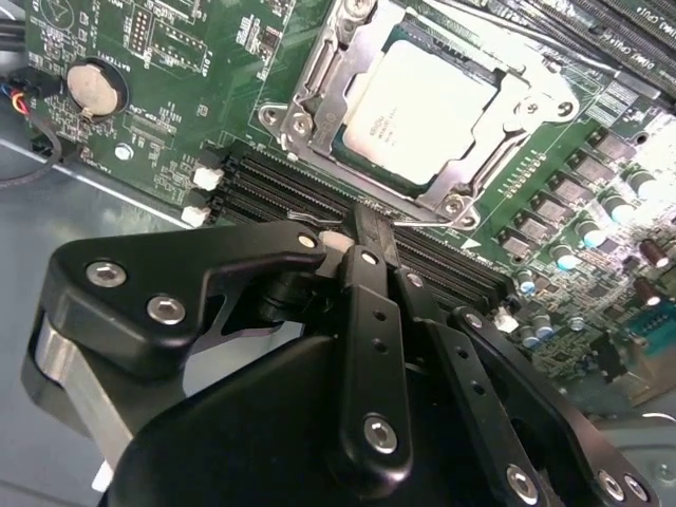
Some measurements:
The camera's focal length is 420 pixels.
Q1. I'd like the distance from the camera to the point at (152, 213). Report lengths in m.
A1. 0.192 metres

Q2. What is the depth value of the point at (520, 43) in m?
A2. 0.139 metres

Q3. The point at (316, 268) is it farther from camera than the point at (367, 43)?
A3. no

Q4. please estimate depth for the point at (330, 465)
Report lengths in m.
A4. 0.063 metres

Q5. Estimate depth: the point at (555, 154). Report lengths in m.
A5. 0.162 metres

